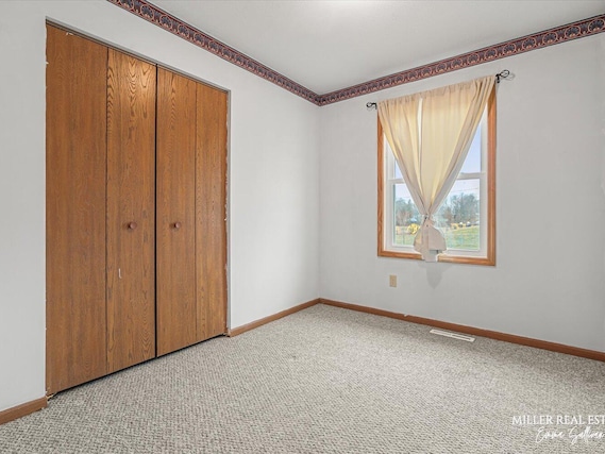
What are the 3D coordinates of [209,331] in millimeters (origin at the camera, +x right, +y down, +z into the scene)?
(-785, 885, 2793)

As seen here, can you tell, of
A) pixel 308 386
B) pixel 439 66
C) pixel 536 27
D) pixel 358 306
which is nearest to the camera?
pixel 308 386

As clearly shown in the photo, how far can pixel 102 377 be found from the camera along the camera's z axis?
215cm

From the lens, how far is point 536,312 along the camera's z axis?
2.62m

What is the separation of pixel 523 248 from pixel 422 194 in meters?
0.95

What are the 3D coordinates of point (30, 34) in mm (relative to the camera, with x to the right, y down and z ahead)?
(-1464, -1036, 1784)

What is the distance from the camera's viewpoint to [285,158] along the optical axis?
11.5 ft

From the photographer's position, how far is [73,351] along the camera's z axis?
200 cm

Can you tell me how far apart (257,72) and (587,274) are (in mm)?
3224

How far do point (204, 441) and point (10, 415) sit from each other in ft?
3.47

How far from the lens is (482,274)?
2873 millimetres

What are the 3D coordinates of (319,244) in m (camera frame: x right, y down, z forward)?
(0.21, 0.21, 4.03)

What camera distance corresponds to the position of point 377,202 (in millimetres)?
3529

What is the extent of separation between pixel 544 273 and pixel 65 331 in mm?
3403

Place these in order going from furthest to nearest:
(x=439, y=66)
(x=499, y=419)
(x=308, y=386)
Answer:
1. (x=439, y=66)
2. (x=308, y=386)
3. (x=499, y=419)

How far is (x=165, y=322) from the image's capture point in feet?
8.13

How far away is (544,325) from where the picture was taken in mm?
2585

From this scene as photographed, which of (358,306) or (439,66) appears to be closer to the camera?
(439,66)

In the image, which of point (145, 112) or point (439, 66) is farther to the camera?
point (439, 66)

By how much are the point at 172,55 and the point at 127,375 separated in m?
2.28

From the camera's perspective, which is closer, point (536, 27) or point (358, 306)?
point (536, 27)

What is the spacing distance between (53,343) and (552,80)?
390 centimetres

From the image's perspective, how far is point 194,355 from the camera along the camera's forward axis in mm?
2511
